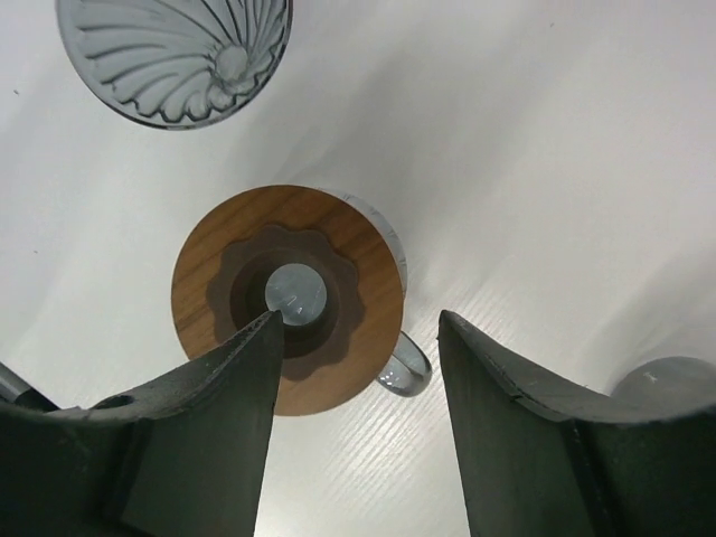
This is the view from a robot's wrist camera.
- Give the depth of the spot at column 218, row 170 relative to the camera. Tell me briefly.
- The spot at column 218, row 170 appears at a camera distance of 0.288 m.
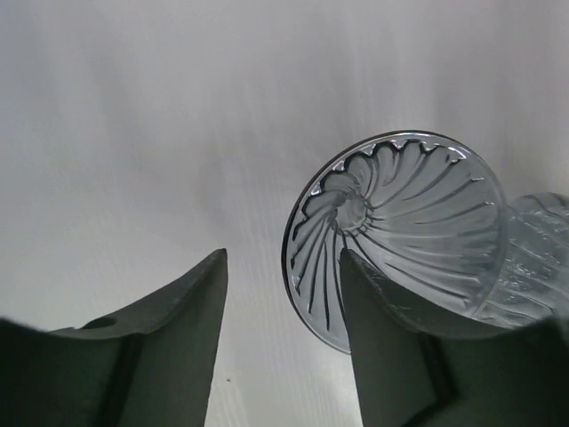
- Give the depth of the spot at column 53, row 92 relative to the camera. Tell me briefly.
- The spot at column 53, row 92 appears at a camera distance of 0.192 m.
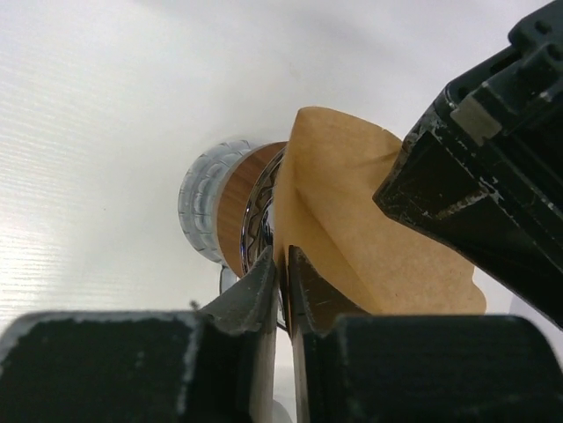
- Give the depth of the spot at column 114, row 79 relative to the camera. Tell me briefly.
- The spot at column 114, row 79 appears at a camera distance of 0.263 m.
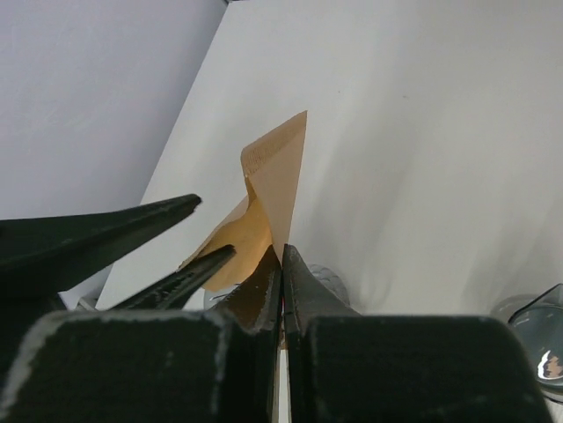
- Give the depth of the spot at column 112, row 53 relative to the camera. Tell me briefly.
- The spot at column 112, row 53 appears at a camera distance of 0.629 m.
